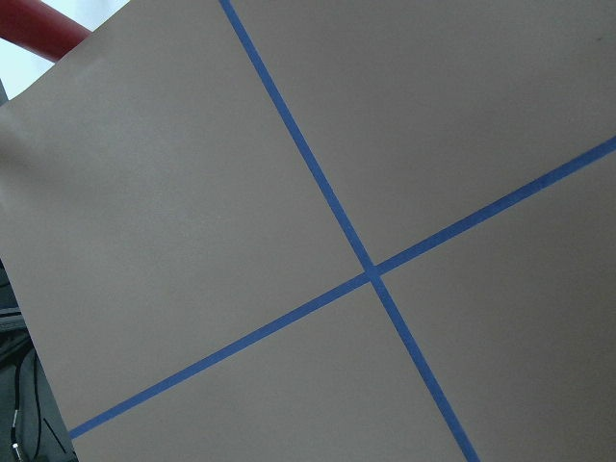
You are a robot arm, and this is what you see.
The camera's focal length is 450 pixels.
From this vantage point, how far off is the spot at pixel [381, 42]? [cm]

41.4 centimetres.

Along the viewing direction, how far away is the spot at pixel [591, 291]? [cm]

35.6 centimetres.

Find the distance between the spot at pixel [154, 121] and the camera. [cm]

48.6 centimetres.

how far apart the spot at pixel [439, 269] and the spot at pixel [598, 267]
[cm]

12.2 centimetres.

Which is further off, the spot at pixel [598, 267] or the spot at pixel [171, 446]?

The spot at pixel [171, 446].

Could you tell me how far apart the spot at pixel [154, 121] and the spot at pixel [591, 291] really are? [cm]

44.6 centimetres.

